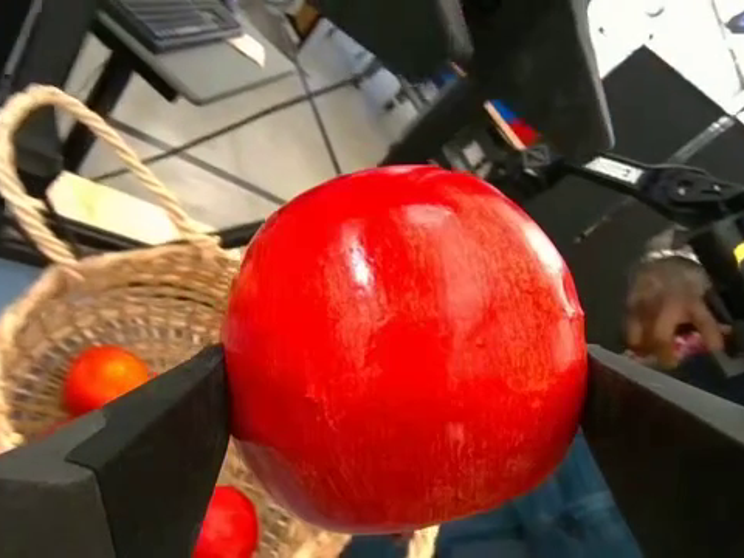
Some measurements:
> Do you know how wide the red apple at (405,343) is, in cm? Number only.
6.8
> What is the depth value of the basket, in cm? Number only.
53.0
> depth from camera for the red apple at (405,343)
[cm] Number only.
8.4
